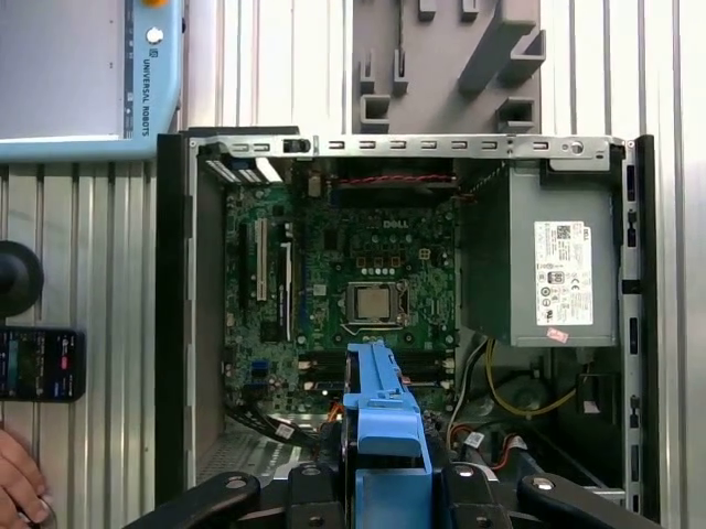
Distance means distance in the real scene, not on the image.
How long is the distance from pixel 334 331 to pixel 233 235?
0.148 m

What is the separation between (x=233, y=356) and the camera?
0.453 m

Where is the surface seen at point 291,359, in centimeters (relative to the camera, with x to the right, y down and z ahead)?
(-6.3, 9.4, 46.1)

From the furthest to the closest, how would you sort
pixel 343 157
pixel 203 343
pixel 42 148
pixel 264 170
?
pixel 42 148 > pixel 264 170 > pixel 203 343 > pixel 343 157

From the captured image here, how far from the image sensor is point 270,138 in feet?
1.021

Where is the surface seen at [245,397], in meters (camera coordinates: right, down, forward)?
(-0.109, 0.130, 0.448)

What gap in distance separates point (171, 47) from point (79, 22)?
0.350 feet

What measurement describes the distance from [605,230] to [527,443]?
217 mm

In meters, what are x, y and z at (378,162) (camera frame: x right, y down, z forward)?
(0.020, -0.079, 0.319)

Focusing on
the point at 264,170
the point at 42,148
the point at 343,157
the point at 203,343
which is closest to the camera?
the point at 343,157

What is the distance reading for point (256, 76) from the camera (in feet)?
1.582

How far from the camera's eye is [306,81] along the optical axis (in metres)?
0.482

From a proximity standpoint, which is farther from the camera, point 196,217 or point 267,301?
point 267,301

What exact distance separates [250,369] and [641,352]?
13.79 inches

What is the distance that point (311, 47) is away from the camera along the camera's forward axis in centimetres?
48.4

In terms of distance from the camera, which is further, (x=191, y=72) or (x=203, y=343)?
(x=191, y=72)

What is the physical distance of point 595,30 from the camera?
0.489 m

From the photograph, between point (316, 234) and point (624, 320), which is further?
point (316, 234)

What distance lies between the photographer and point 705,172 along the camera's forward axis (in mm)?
485

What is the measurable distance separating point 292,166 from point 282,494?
1.043 ft

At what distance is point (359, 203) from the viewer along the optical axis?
16.12 inches

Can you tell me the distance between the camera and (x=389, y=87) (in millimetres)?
476

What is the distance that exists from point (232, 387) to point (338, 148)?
280mm
